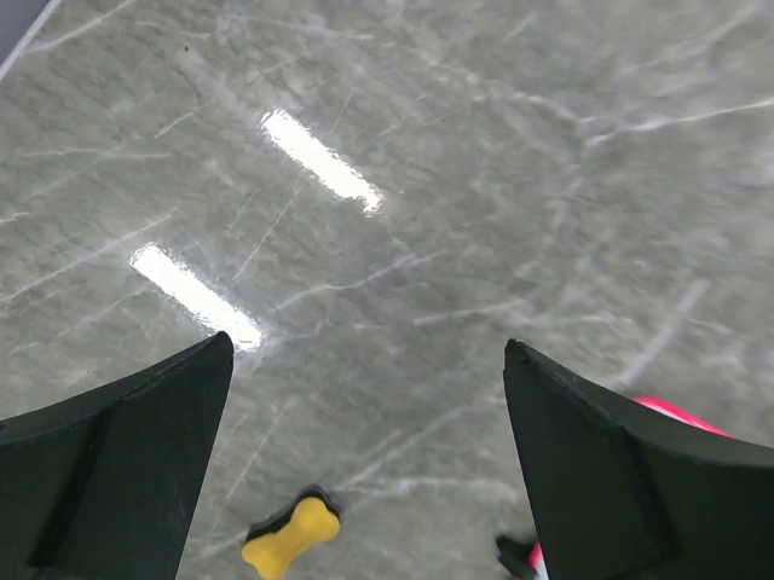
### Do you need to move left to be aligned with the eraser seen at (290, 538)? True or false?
true

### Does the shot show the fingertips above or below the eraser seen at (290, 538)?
above

